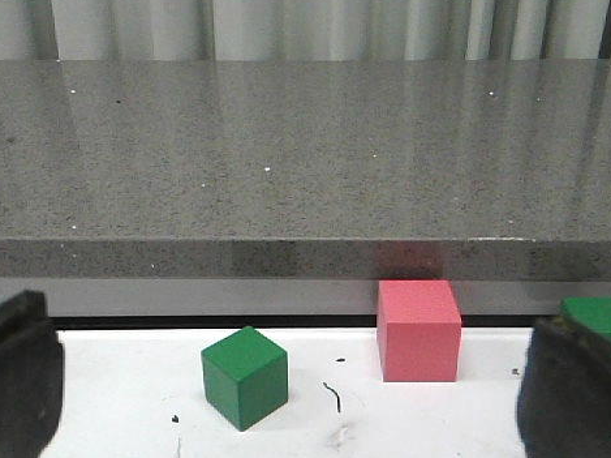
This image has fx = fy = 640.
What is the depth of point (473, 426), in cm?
48.2
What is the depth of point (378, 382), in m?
0.52
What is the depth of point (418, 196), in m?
0.62
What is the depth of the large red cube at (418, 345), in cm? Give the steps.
Actual size: about 8.1 cm
Edge pixels: (418, 281), (418, 381)
Size in the image = 381 - 281 = 100 px
Distance = focal length * actual size / size in the image = 640 * 8.1 / 100 = 51.8 cm
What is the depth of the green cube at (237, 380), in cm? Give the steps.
Actual size: about 7.2 cm
Edge pixels: (208, 400), (282, 350)
Size in the image = sqrt((282 - 208)^2 + (400 - 350)^2) = 89 px
Distance = focal length * actual size / size in the image = 640 * 7.2 / 89 = 51.8 cm
